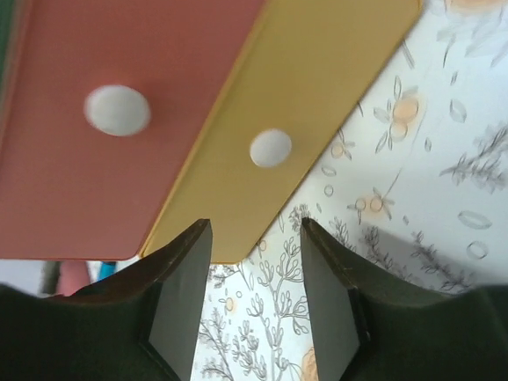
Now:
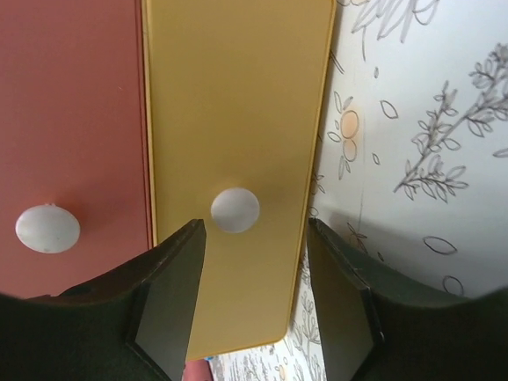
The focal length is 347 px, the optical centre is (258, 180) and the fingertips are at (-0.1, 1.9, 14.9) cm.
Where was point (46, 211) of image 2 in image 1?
[127, 94]
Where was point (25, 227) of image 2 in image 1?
[102, 103]
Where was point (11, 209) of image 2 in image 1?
[90, 79]
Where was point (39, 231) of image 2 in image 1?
[112, 111]
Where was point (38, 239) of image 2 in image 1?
[107, 118]
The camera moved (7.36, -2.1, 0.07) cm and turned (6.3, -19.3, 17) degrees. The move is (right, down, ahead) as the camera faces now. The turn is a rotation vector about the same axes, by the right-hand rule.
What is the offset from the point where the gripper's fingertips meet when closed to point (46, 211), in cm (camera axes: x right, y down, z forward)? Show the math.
Match in image 1: (127, 94)
Lens distortion: small
Corrected for the turn = (127, 94) rotated by (-6.3, 19.3, -17) degrees = (237, 160)
Shift in x = 237 - 46 = 191 px
Pixels from centre = 237 - 258 = -21 px
Depth = (focal length · move right - pixels from centre · move ahead) / shift = (347 · 7.36 - (-21) · 0.07) / 191 = (2553.92 - (-1.47)) / 191 = 2555.39 / 191 = 13.4 cm
Right of the camera = (x - centre x) · depth / focal length = (46 - 258) · 13.4 / 347 = -8.2 cm
Down from the camera = (y - centre y) · depth / focal length = (211 - 180) · 13.4 / 347 = 1.2 cm
From the fingertips = (right, down, depth) - fingertips = (-8.2, 1.2, 13.4) - (-0.1, 1.9, 14.9) = (-8.1, -0.7, -1.5) cm
If I closed now, would that point be between the fingertips? no
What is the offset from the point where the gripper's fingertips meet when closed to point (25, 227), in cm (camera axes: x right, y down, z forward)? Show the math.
Match in image 1: (102, 103)
Lens distortion: small
Corrected for the turn = (102, 103) rotated by (-6.3, 19.3, -17) degrees = (219, 175)
Shift in x = 219 - 25 = 194 px
Pixels from centre = 219 - 258 = -39 px
Depth = (focal length · move right - pixels from centre · move ahead) / shift = (347 · 7.36 - (-39) · 0.07) / 194 = (2553.92 - (-2.73)) / 194 = 2556.65 / 194 = 13.2 cm
Right of the camera = (x - centre x) · depth / focal length = (25 - 258) · 13.2 / 347 = -8.9 cm
Down from the camera = (y - centre y) · depth / focal length = (227 - 180) · 13.2 / 347 = 1.8 cm
From the fingertips = (right, down, depth) - fingertips = (-8.9, 1.8, 13.2) - (-0.1, 1.9, 14.9) = (-8.8, -0.1, -1.7) cm
If I closed now, would that point be between the fingertips? no
